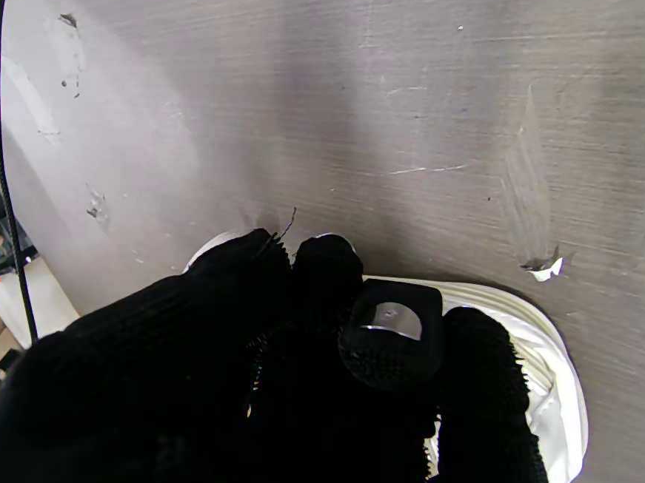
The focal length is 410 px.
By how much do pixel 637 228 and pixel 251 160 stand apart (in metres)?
0.203

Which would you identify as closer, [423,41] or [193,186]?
[423,41]

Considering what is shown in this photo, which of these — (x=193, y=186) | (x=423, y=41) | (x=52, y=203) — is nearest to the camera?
(x=423, y=41)

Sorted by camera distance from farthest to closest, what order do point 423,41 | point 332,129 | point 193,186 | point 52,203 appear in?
point 52,203
point 193,186
point 332,129
point 423,41

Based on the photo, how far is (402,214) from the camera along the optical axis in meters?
0.232

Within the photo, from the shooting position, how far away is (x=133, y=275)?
0.558 meters

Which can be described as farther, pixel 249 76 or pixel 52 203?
pixel 52 203

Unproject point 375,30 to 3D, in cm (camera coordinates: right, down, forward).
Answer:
(2.1, -9.1, 18.5)

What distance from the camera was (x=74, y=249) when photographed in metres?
0.681

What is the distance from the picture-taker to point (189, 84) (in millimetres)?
271

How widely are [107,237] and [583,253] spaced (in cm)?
54.1

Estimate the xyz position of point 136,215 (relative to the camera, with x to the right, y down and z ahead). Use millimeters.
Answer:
(-213, -30, 438)

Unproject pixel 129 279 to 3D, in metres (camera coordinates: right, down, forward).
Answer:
(-0.297, 0.059, 0.581)

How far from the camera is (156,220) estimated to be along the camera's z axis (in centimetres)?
41.7

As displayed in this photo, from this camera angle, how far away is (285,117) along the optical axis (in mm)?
240

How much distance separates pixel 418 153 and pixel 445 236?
4.7 centimetres

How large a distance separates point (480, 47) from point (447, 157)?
0.046m

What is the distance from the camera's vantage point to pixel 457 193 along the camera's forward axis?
20.7 cm

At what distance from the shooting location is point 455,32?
6.69 inches

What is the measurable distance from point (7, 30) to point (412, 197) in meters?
0.451

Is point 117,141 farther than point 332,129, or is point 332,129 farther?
point 117,141

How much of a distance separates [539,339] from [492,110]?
0.113 metres

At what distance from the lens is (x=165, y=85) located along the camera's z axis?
28.6 cm
